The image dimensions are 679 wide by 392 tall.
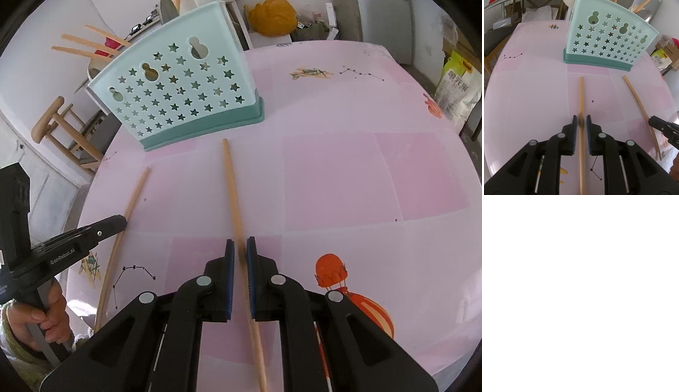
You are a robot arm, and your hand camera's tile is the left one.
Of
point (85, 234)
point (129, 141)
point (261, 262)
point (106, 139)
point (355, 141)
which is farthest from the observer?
point (106, 139)

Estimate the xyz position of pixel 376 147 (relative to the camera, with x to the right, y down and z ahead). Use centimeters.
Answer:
(12.6, -4.6, 13.7)

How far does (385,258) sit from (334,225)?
47 mm

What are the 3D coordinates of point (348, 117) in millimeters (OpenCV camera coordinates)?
(116, -84, 164)

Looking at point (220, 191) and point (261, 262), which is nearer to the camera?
point (261, 262)

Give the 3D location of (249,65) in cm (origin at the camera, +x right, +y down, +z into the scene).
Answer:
(1.9, -26.2, 30.6)

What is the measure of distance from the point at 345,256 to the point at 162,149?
24.7cm

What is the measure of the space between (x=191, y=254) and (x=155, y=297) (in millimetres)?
80

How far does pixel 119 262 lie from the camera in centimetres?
16.4

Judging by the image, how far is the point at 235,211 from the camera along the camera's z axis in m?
0.150

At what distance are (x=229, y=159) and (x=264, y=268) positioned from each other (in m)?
0.119

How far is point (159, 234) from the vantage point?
166 mm

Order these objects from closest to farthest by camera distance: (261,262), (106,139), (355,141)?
(261,262)
(355,141)
(106,139)

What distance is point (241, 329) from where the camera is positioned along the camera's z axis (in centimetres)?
10.3

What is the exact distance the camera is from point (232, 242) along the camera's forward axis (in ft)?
0.384

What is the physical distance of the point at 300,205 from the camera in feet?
0.449

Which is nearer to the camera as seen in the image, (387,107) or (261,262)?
(261,262)

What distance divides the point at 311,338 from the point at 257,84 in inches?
11.88

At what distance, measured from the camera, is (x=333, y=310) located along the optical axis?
56 millimetres

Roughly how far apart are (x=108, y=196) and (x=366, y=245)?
12.62 inches

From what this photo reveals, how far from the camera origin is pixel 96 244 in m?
0.135

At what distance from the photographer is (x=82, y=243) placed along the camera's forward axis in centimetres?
11.3

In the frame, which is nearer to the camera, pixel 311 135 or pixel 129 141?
pixel 311 135
